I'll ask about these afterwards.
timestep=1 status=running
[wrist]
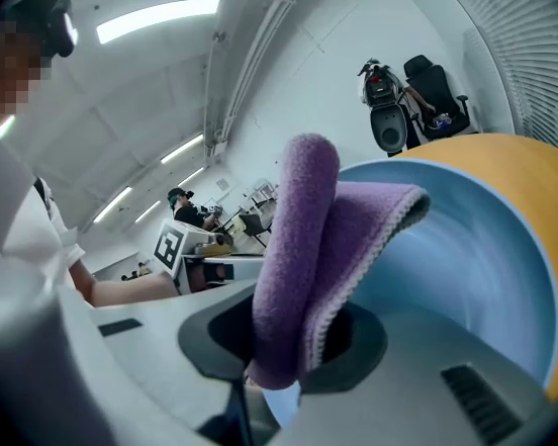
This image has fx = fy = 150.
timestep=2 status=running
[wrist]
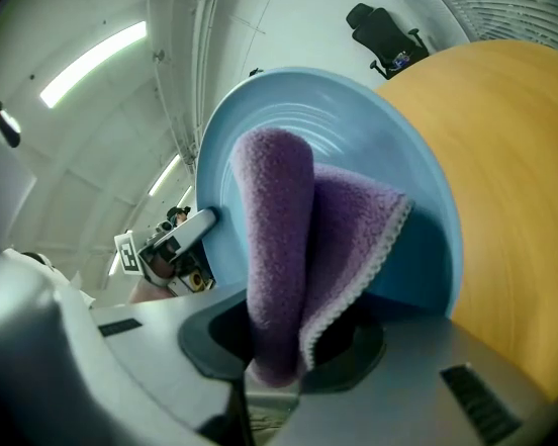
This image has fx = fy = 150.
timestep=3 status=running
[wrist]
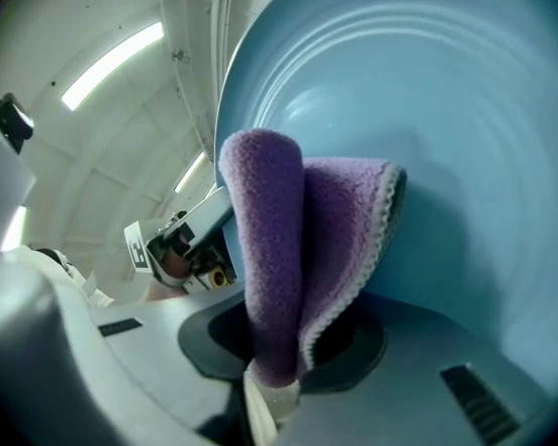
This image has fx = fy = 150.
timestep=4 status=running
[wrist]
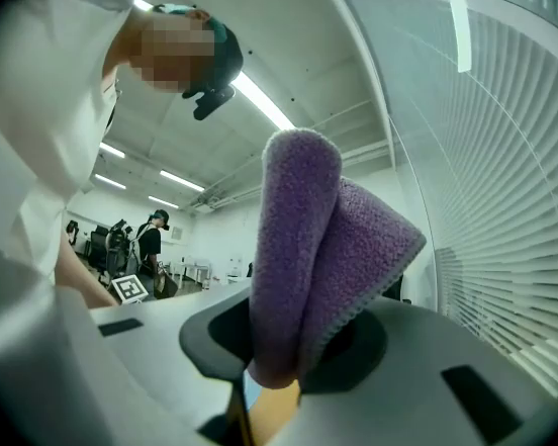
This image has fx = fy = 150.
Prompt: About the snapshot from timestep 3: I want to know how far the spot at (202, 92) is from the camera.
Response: 2.74m

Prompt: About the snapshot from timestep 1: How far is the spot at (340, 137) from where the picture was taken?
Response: 2.33m

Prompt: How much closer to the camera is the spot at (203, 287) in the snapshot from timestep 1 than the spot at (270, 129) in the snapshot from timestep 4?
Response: 2.80m

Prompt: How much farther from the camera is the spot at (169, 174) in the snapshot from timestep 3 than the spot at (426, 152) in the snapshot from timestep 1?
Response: 3.49m

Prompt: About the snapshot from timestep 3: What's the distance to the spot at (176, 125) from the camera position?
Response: 3.01m

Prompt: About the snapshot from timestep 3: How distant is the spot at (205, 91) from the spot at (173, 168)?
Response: 2.38m

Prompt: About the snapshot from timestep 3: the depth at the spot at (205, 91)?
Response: 2.77m

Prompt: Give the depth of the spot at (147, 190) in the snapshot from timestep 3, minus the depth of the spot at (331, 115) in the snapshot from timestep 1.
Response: 1.23m

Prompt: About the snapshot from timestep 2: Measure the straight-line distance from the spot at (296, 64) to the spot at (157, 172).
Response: 4.83m

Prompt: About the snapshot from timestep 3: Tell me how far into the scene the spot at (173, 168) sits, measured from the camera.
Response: 3.91m

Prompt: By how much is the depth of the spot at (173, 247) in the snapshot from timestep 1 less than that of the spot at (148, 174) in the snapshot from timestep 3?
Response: 2.94m

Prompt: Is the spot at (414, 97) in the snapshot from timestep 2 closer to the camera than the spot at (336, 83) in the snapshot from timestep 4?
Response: Yes

